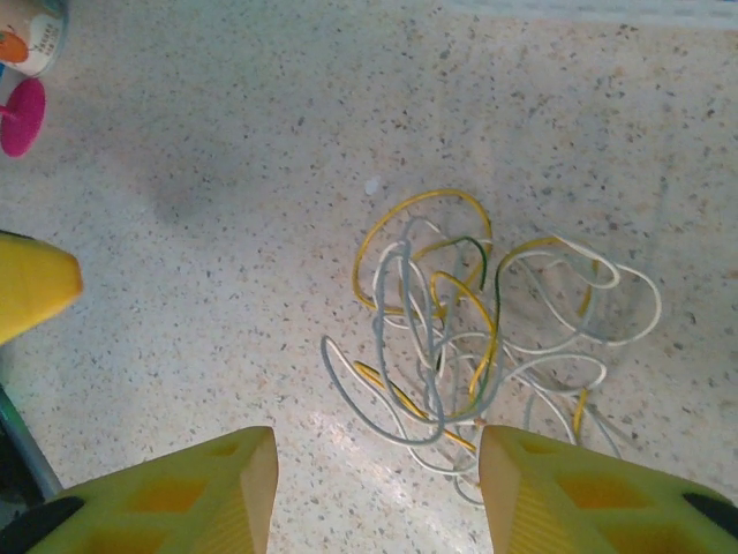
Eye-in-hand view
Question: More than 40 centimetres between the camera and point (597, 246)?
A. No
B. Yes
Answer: A. No

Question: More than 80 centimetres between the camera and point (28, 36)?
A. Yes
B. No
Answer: B. No

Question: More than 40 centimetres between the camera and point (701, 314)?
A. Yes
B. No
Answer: B. No

